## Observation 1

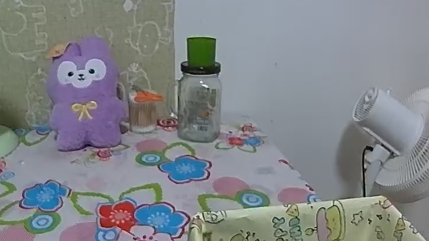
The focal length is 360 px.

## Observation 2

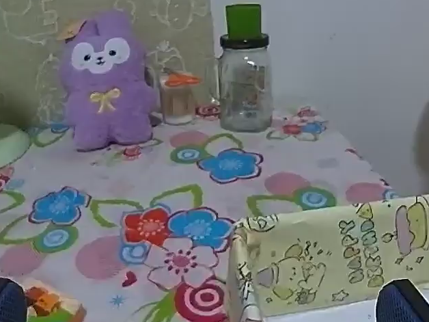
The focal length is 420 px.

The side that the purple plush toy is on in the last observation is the left.
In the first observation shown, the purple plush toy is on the left.
